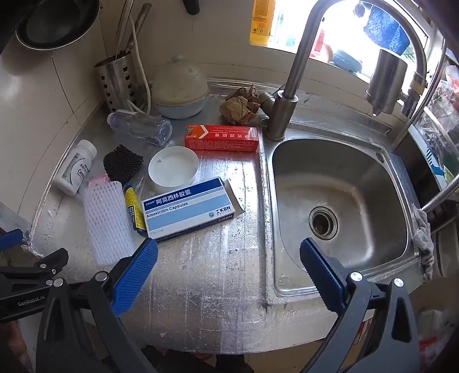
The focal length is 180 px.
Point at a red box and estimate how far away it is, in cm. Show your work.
Location: (222, 137)
Edge pixels: (184, 137), (258, 138)
Size in the image = √((258 - 184)² + (138 - 137)²) = 74 px
Actual size ≈ 13.5 cm
Depth = focal length × actual size / size in the image = 180 × 13.5 / 74 = 32.8 cm
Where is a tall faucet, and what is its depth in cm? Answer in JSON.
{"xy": [287, 95], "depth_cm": 29.3}
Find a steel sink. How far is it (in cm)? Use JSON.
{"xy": [338, 215], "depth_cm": 48.4}
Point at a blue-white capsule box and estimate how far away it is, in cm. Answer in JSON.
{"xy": [189, 209], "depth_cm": 24.1}
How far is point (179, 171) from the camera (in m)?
0.302
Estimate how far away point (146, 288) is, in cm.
19.6
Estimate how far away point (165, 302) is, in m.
0.192
